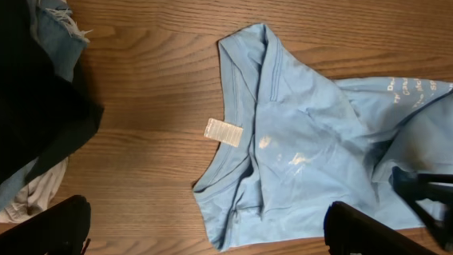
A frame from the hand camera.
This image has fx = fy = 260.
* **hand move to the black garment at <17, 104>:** Left by 10.8cm / up by 1.5cm / forward by 6.3cm.
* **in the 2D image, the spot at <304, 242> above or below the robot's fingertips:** Below.
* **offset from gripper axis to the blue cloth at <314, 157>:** Right by 14.3cm / down by 13.1cm.
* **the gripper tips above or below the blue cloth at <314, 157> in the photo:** Below.
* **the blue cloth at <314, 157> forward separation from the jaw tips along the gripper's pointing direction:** 22.3cm.
